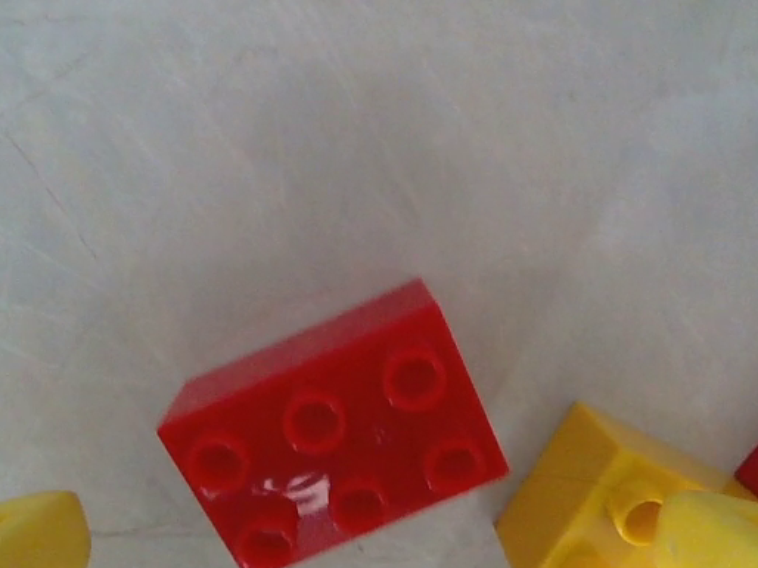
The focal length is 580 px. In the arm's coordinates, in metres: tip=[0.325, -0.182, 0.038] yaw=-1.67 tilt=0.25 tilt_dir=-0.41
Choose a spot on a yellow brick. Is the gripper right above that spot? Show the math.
Yellow brick: pixel (574, 530)
Going straight down, the gripper lands at: (371, 522)
Offset right in the image ≈ 0.035 m
Offset up in the image ≈ -0.004 m
Image right, in the arm's axes = (cos(yaw), sin(yaw)) = (cos(-1.67), sin(-1.67)) = (-0.099, -0.995)
Image up, in the arm's axes = (-sin(yaw), cos(yaw)) = (0.995, -0.099)
Move = offset right × image right + offset up × image up = 0.035 × (-0.099, -0.995) + (-0.004) × (0.995, -0.099) = (-0.007, -0.034) m
Goal = tip + move = (0.325, -0.182) + (-0.007, -0.034) = (0.318, -0.216) m
Length of the move = √((-0.007)² + (-0.034)²) = 0.035 m
Lined up (within 0.02 m)? 0.035 ≥ 0.02, so no
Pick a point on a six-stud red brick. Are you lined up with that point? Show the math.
Six-stud red brick: pixel (338, 441)
Going straight down, the gripper lands at: (371, 522)
Offset right in the image ≈ -0.004 m
Offset up in the image ≈ 0.015 m
Image right, in the arm's axes = (cos(yaw), sin(yaw)) = (cos(-1.67), sin(-1.67)) = (-0.099, -0.995)
Image up, in the arm's axes = (-sin(yaw), cos(yaw)) = (0.995, -0.099)
Move = offset right × image right + offset up × image up = -0.004 × (-0.099, -0.995) + 0.015 × (0.995, -0.099) = (0.015, 0.002) m
Goal = tip + move = (0.325, -0.182) + (0.015, 0.002) = (0.340, -0.180) m
Length of the move = √(0.015² + 0.002²) = 0.015 m
Lined up (within 0.02 m)? 0.015 < 0.02, so yes
